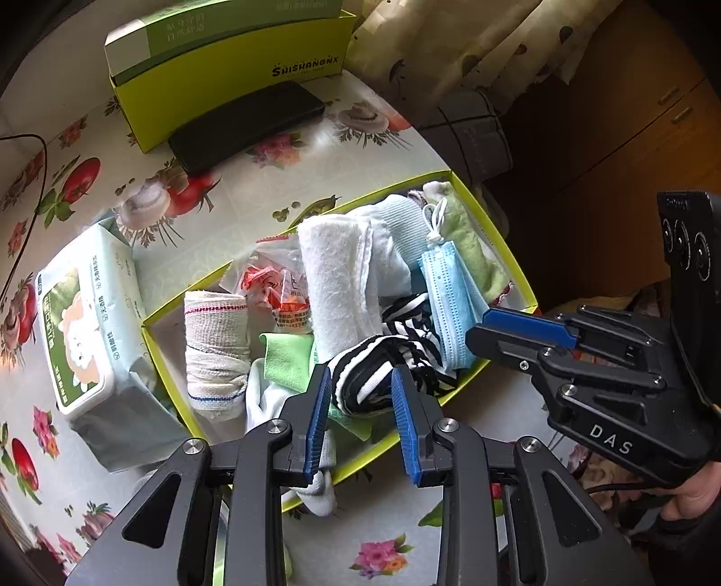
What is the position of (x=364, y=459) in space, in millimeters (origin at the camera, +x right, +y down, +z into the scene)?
(4, 103, 161)

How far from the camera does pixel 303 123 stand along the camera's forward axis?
0.25 m

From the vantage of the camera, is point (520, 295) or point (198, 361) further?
point (520, 295)

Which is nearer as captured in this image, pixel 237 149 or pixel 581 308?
pixel 581 308

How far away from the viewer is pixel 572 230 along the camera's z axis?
0.68 m

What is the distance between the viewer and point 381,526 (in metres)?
0.18

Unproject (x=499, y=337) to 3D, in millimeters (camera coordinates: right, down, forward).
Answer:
(73, 19, 131)

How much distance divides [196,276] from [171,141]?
0.16 metres

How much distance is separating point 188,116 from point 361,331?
0.937 feet

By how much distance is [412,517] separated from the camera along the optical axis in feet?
0.60

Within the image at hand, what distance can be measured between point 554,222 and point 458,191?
751 millimetres

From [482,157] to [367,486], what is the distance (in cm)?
66.2

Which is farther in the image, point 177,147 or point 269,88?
point 269,88

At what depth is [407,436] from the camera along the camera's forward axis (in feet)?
0.27

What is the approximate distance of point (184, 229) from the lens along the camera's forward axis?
0.20 meters

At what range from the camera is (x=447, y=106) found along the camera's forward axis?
0.49 metres

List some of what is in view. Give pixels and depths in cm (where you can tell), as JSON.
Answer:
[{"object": "rolled beige bandage", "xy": [216, 352], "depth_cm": 14.1}, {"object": "black-and-white striped cloth", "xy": [387, 360]}, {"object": "black phone", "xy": [248, 126], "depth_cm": 22.1}, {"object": "folded white towel", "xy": [338, 288], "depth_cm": 15.5}, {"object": "light green cloth", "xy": [288, 360], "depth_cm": 15.5}, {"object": "yellow-green tray", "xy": [495, 235], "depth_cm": 22.6}]

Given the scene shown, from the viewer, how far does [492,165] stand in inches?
21.95
